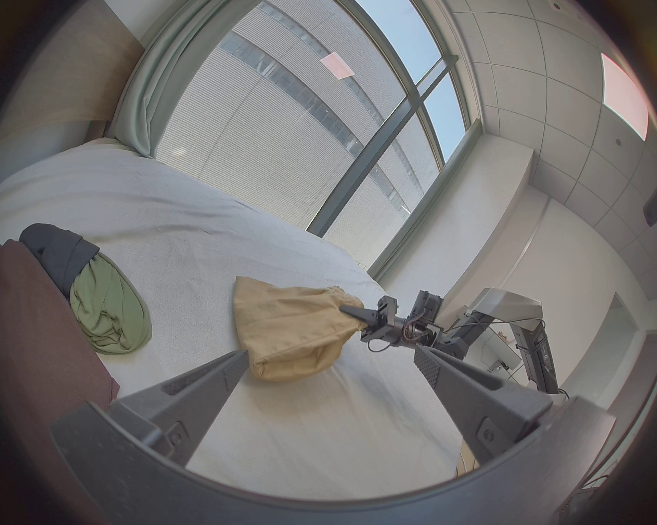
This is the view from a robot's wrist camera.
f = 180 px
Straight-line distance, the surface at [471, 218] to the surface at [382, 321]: 2.14 m.
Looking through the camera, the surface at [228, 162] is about 0.94 m away.
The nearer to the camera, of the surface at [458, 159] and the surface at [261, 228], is the surface at [261, 228].
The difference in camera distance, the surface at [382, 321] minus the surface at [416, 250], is -1.67 m.
